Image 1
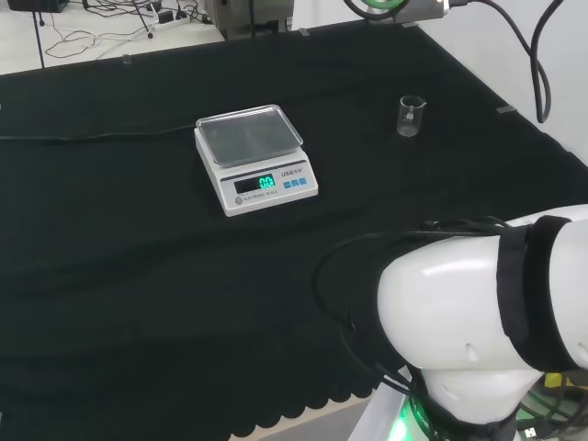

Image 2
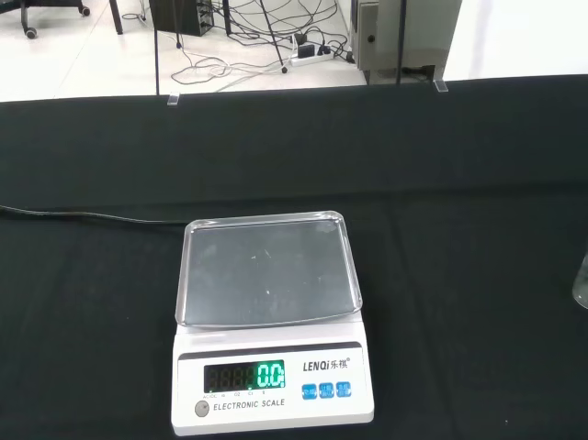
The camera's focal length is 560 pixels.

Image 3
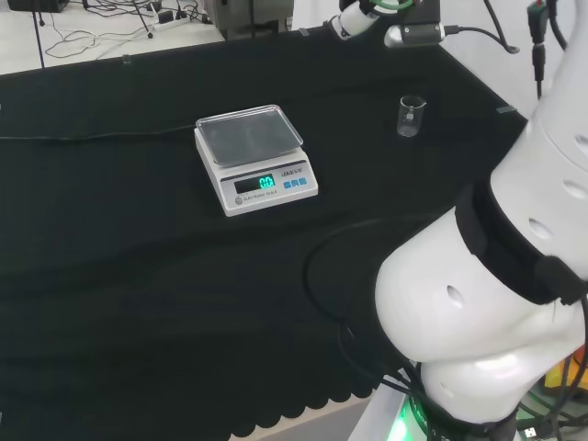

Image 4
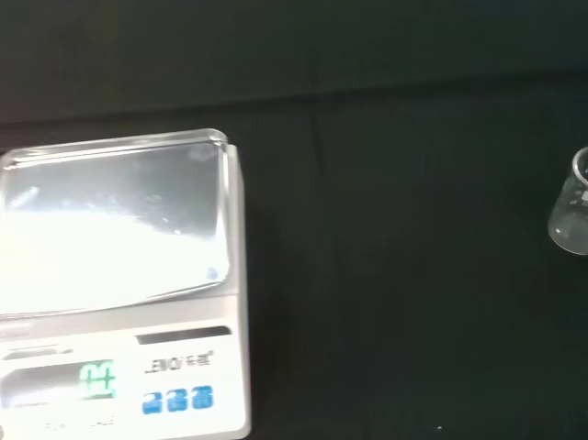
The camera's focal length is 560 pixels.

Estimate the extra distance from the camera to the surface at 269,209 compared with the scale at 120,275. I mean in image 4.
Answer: 5 inches
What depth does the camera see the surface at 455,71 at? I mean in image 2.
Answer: 86 inches
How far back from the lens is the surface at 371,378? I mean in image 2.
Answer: 21 inches
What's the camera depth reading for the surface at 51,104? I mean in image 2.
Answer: 40 inches
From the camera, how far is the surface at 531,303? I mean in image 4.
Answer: 17 inches
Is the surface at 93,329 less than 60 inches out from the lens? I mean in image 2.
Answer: yes
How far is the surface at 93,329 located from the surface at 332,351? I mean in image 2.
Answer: 11 inches
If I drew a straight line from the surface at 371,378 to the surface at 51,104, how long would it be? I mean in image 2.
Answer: 31 inches
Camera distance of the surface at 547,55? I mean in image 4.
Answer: 25 inches
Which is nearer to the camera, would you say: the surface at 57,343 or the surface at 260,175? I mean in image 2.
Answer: the surface at 57,343
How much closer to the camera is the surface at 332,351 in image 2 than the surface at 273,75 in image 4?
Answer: 4 inches
